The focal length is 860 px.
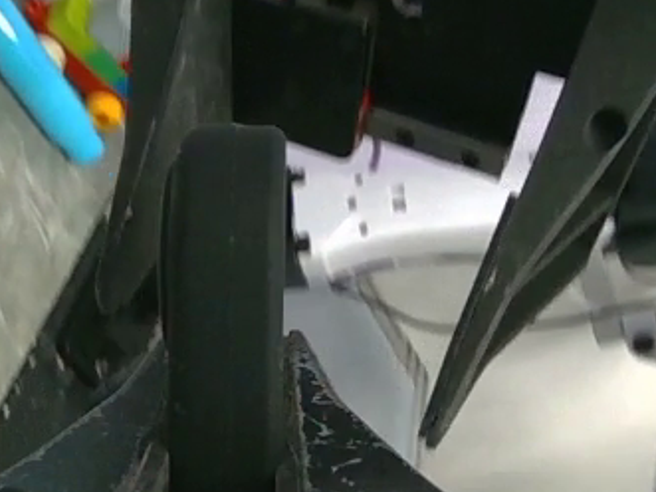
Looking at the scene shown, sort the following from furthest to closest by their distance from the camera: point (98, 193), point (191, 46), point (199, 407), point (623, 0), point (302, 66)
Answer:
point (98, 193) > point (302, 66) > point (191, 46) > point (623, 0) > point (199, 407)

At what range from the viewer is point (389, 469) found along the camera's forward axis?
0.087m

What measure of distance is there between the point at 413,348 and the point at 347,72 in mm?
929

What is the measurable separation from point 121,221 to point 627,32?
0.123m

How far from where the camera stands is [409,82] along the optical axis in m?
0.241

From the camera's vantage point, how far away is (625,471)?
1413 mm

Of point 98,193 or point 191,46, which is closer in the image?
point 191,46

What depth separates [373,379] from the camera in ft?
3.262

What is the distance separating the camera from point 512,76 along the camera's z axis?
22.2 centimetres

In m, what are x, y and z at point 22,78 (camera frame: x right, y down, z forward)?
(-0.198, -0.108, 0.542)

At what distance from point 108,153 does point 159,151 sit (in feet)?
1.475

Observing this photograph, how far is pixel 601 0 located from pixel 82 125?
456 millimetres

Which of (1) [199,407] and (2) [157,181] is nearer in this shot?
(1) [199,407]

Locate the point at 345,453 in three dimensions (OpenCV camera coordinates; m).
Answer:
(0.002, 0.022, 0.090)

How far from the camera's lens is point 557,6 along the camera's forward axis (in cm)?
20.2

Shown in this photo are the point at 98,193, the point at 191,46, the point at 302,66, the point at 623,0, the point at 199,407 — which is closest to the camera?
the point at 199,407

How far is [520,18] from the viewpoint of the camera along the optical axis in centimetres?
20.8

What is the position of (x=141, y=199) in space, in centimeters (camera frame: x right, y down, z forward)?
(-4.6, -1.2, 21.0)

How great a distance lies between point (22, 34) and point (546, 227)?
436 mm

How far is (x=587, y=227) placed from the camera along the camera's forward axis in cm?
22.9

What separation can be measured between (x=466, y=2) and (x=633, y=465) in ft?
4.392

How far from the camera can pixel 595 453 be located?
139.1cm

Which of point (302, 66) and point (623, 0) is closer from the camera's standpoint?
point (623, 0)
